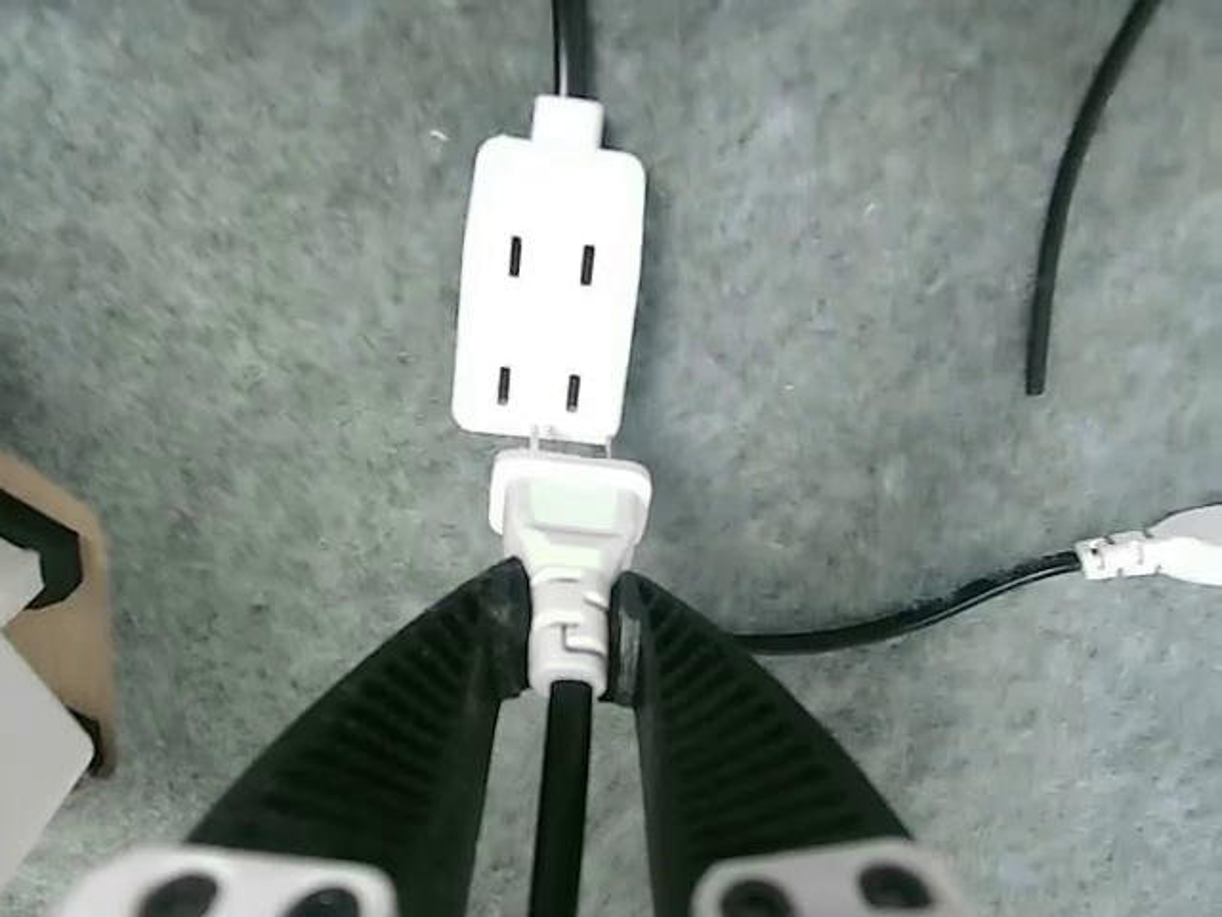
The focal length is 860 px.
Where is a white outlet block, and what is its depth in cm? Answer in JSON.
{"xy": [548, 285], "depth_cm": 14.2}
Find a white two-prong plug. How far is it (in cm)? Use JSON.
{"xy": [568, 520], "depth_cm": 13.6}
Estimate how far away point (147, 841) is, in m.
0.220
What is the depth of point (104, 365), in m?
0.169
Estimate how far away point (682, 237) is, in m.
0.162
